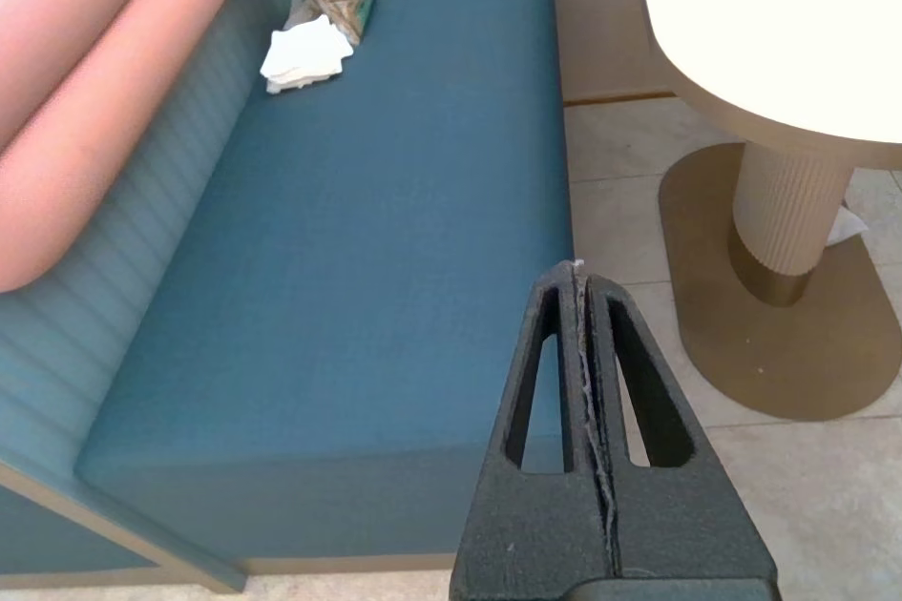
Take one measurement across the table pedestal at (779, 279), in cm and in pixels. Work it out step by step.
Physical span ≈ 41.6 cm
Edges: (676, 311), (867, 253)
Span in pixels = √((867 − 676)² + (311 − 253)²) = 200 px
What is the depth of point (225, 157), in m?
0.878
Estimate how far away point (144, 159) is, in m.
0.739
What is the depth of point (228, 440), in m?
0.581
